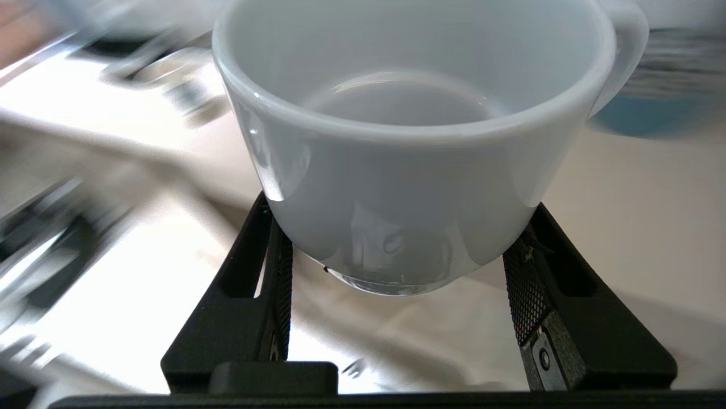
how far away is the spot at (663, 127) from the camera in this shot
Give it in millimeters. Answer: Close to 385 mm.
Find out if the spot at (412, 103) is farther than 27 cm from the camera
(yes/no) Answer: No.
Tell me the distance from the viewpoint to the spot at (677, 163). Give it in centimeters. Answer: 35.5 cm from the camera.
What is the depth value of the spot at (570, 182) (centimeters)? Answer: 37.4 cm.
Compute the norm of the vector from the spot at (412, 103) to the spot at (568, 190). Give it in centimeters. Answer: ~31.9 cm
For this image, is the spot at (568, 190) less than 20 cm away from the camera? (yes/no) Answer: No.
